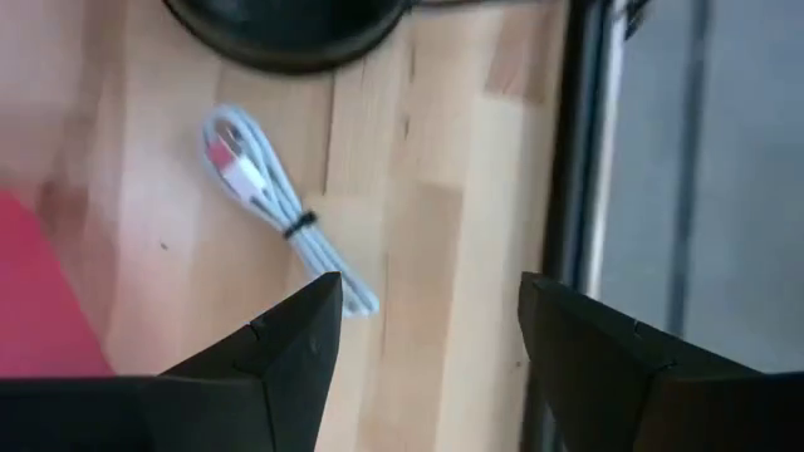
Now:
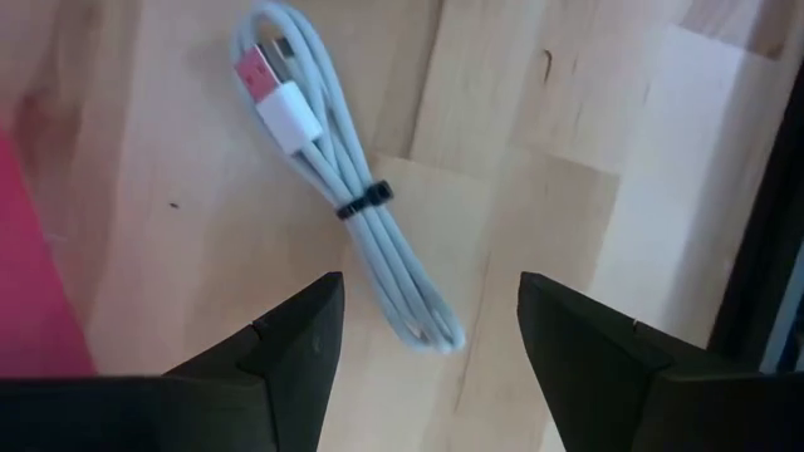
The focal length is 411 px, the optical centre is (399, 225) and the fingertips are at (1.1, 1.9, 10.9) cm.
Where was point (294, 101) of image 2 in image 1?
[247, 167]
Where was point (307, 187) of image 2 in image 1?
[260, 221]
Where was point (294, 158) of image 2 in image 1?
[249, 203]
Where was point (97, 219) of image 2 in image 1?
[106, 264]
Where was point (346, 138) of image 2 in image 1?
[281, 184]
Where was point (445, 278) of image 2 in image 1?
[360, 268]
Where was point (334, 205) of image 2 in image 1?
[280, 230]
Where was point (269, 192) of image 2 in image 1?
[232, 229]
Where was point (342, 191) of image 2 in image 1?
[284, 221]
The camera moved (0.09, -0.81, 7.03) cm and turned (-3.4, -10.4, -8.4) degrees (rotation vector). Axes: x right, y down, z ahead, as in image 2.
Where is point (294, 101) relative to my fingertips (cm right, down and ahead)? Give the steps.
Same point in image 1: (247, 167)
Lens distortion: small
Without the rotation = (247, 167) rotated by (3.4, 10.4, 8.4) degrees = (337, 130)
Parallax in x = 337 - 294 = 43 px
Pixels from centre = 337 - 399 = -62 px
Depth = (focal length * move right - pixels from centre * move ahead) / parallax = (411 * 0.09 - (-62) * 7.03) / 43 = (36.99 - (-435.86)) / 43 = 472.85 / 43 = 11.0 cm
Right of the camera = (x - centre x) * depth / focal length = (294 - 399) * 11.0 / 411 = -2.8 cm
Down from the camera = (y - centre y) * depth / focal length = (101 - 225) * 11.0 / 411 = -3.3 cm
Offset = (right, down, depth) - fingertips = (-2.8, -3.3, 11.0) - (1.1, 1.9, 10.9) = (-3.9, -5.2, 0.1) cm
If I closed now, would that point be between the fingertips? no
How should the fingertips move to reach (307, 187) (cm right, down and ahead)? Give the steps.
Same point in image 1: (260, 221)
Lens distortion: small
Without the rotation = (260, 221) rotated by (3.4, 10.4, 8.4) degrees = (342, 183)
Parallax in x = 342 - 307 = 35 px
Pixels from centre = 342 - 399 = -57 px
Depth = (focal length * move right - pixels from centre * move ahead) / parallax = (411 * 0.09 - (-57) * 7.03) / 35 = (36.99 - (-400.71)) / 35 = 437.7 / 35 = 12.5 cm
Right of the camera = (x - centre x) * depth / focal length = (307 - 399) * 12.5 / 411 = -2.8 cm
Down from the camera = (y - centre y) * depth / focal length = (187 - 225) * 12.5 / 411 = -1.2 cm
Offset = (right, down, depth) - fingertips = (-2.8, -1.2, 12.5) - (1.1, 1.9, 10.9) = (-3.9, -3.1, 1.6) cm
If I closed now, would that point be between the fingertips? no
